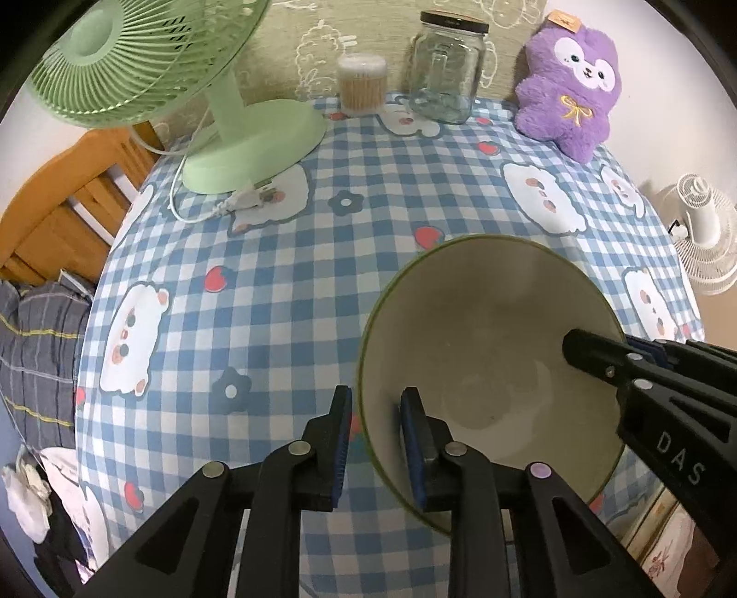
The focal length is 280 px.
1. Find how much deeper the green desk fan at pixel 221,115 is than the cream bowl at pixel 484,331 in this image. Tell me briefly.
6.2 cm farther.
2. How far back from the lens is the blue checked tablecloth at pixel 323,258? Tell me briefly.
It's about 19.1 cm away.
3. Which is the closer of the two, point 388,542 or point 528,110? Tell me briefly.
Point 388,542 is closer.
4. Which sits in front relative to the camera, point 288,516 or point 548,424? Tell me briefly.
Pretty sure it's point 288,516.
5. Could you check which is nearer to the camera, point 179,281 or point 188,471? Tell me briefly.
Looks like point 188,471.
